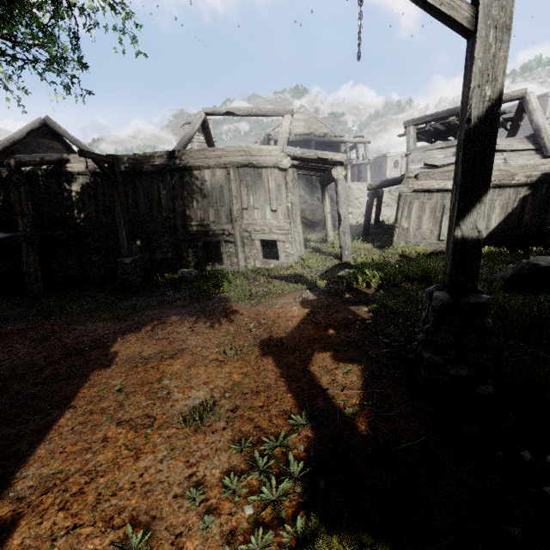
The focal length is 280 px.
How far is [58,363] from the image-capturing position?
16.9 ft

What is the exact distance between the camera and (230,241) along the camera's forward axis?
38.7ft

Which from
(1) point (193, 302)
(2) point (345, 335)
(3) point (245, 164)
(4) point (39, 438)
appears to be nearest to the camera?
(4) point (39, 438)

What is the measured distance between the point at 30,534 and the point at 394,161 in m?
39.3

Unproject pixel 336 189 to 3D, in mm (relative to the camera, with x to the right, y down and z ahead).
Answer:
(2507, -3488, 11219)

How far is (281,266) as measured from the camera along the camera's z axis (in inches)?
457

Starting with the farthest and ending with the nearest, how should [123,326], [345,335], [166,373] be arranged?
[123,326], [345,335], [166,373]

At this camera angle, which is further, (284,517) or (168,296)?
(168,296)

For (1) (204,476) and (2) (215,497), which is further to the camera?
(1) (204,476)

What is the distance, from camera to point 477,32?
263cm

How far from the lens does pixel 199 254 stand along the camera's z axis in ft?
39.0

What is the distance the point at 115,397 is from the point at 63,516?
1.71 meters

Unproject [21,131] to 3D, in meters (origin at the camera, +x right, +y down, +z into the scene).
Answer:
(-13.27, -7.52, 14.38)

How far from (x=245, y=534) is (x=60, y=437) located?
8.71 feet

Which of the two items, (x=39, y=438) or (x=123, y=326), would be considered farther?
(x=123, y=326)

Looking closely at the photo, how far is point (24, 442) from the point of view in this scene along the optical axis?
3.29 m

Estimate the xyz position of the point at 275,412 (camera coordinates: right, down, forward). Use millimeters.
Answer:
(5, 1681, 3373)

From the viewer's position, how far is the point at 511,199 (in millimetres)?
10469

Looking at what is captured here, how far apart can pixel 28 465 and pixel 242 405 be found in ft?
7.53

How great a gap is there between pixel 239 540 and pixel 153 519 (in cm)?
76

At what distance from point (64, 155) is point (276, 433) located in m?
14.0

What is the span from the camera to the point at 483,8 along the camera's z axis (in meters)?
2.58

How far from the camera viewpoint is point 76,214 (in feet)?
39.0
